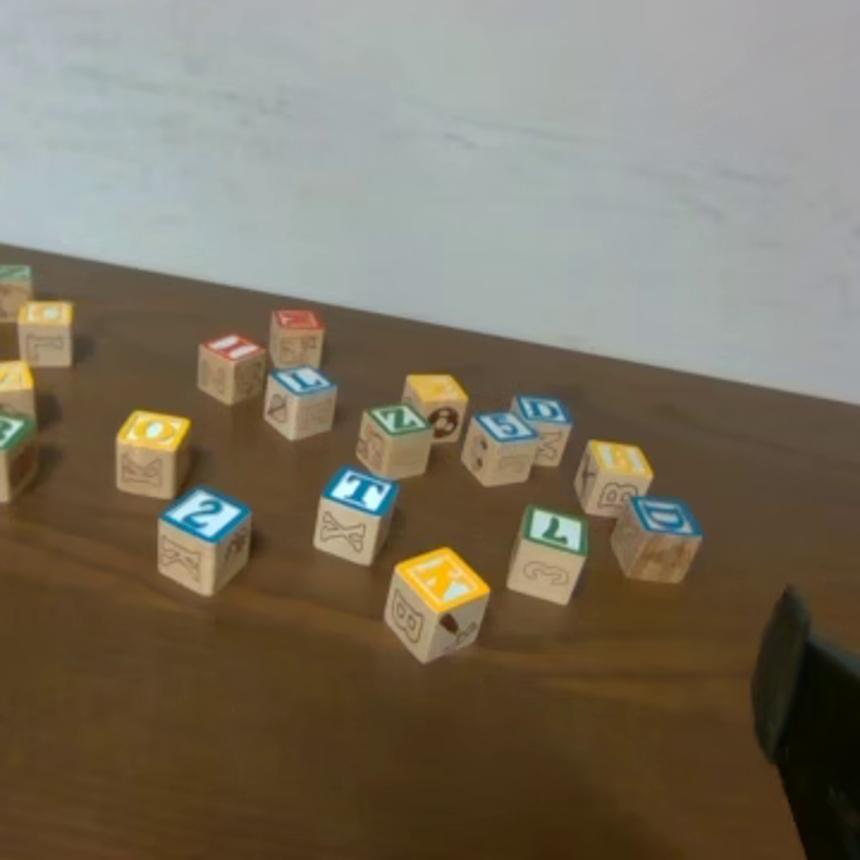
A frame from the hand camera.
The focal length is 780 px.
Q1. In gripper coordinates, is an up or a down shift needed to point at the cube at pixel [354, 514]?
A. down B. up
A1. A

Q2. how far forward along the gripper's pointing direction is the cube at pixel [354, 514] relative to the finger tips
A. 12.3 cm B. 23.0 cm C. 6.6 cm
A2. B

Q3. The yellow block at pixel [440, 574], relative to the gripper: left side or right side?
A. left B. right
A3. B

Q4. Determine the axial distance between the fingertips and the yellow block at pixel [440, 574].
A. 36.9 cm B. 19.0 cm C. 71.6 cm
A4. B

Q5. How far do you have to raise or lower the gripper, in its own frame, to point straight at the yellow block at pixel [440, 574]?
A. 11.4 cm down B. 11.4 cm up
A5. A

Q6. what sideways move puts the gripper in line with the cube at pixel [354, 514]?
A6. 0.4 cm left

